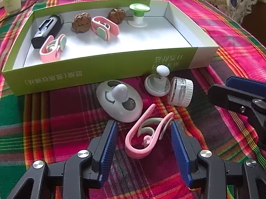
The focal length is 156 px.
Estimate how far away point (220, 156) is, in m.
0.122
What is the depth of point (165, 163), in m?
0.113
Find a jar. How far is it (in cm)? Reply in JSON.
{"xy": [180, 92], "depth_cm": 13.6}
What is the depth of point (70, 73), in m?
0.131
